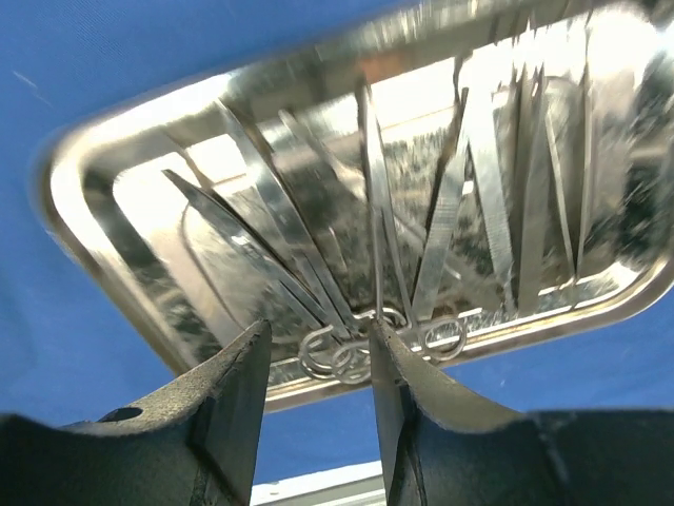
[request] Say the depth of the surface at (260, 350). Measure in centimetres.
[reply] About 12.0 cm.
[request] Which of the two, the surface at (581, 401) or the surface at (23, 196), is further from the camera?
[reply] The surface at (581, 401).
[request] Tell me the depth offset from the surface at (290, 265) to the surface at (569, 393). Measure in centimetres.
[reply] About 6.5 cm.
